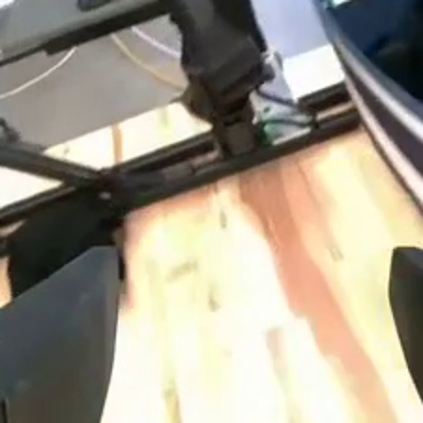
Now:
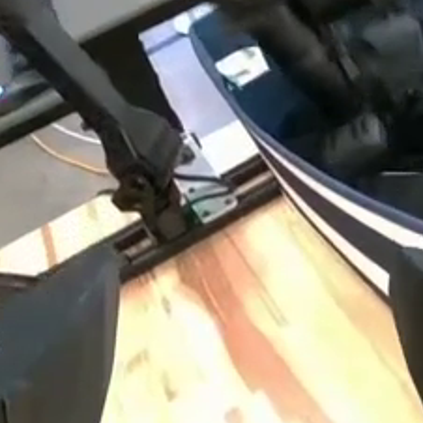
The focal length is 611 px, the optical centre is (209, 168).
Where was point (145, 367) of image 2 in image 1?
[192, 276]
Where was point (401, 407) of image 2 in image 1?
out of view
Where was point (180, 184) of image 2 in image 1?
[255, 101]
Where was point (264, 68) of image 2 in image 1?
out of view
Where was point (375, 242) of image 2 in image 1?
out of view
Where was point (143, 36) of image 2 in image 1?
out of view
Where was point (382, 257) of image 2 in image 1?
out of view
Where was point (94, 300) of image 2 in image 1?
on the gripper
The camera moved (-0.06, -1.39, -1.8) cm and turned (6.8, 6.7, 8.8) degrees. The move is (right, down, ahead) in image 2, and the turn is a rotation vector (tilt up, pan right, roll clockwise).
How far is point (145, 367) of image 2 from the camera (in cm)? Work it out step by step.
In image 1: (192, 276)
Lens distortion: small
With the camera's turn undone = (192, 276) rotated by (-6.8, -6.7, -8.8) degrees = (142, 361)
Disparity in y = 361 - 367 = -6 px, too small to triangulate
Depth ≈ 64.5 cm
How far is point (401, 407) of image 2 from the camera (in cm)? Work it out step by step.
In image 1: out of view, so can't triangulate
Depth ≈ 52.4 cm
